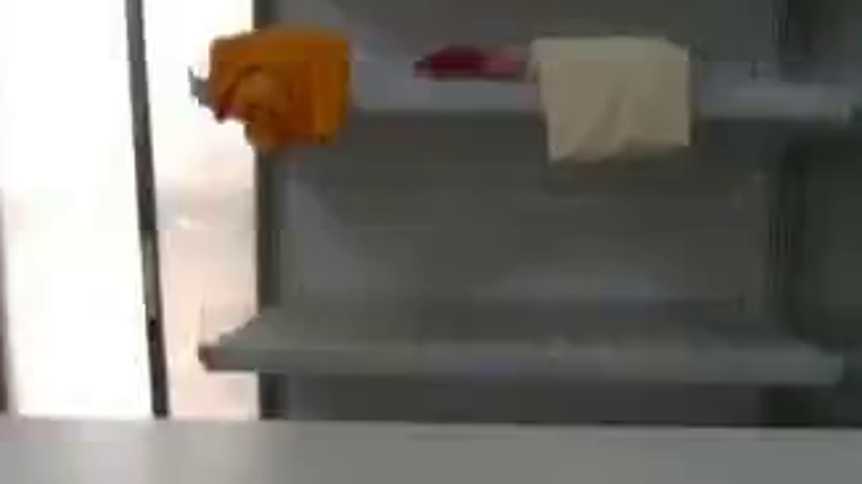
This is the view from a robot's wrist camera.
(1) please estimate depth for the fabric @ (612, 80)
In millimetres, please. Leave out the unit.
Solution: 1142
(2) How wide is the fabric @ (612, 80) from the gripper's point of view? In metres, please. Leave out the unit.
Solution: 0.190
